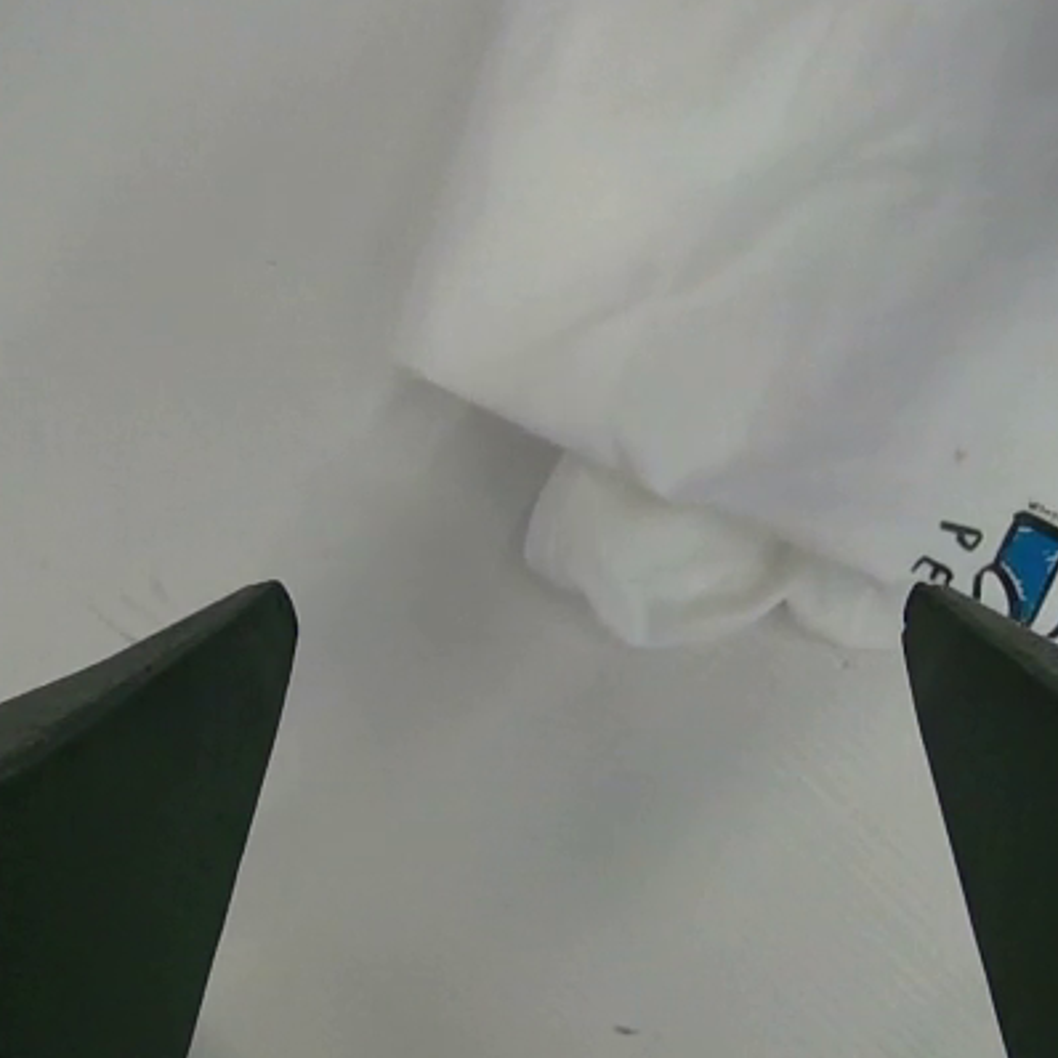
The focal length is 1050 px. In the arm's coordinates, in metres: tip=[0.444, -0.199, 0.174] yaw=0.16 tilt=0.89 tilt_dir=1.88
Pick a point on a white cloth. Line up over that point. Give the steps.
White cloth: at (897, 168)
Where the gripper would land: (689, 548)
Gap right in the image ≈ 0.053 m
Gap up in the image ≈ 0.095 m
Image right, in the arm's axes = (cos(yaw), sin(yaw)) = (cos(0.16), sin(0.16)) = (0.987, 0.159)
Image up, in the arm's axes = (-sin(yaw), cos(yaw)) = (-0.159, 0.987)
Move = gap right × image right + gap up × image up = 0.053 × (0.987, 0.159) + 0.095 × (-0.159, 0.987) = (0.037, 0.102) m
Target = tip + move = (0.444, -0.199) + (0.037, 0.102) = (0.481, -0.097) m
Length of the move = √(0.037² + 0.102²) = 0.109 m
Lined up before moving (within 0.02 m)? 0.109 ≥ 0.02, so no
